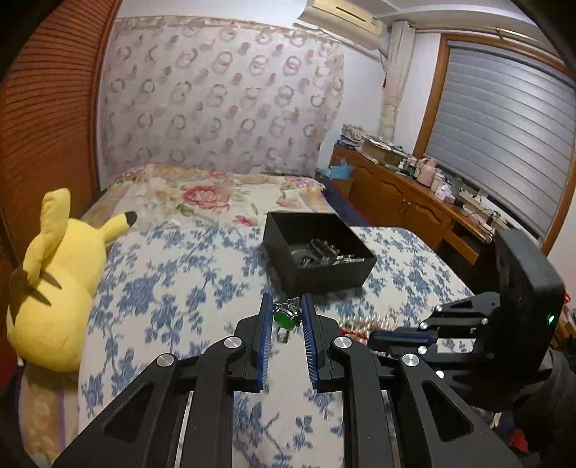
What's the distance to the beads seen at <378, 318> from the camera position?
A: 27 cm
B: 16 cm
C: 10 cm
A
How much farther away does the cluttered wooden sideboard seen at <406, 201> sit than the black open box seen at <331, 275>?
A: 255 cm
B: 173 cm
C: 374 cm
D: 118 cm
D
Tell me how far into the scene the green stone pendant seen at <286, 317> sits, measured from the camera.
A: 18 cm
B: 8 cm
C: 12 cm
C
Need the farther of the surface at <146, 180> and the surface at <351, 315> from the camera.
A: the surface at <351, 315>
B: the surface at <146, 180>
B
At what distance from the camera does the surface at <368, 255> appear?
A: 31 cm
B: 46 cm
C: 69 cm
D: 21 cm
A
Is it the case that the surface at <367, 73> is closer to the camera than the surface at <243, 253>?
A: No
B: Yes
A
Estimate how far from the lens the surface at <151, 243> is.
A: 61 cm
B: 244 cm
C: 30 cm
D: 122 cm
C
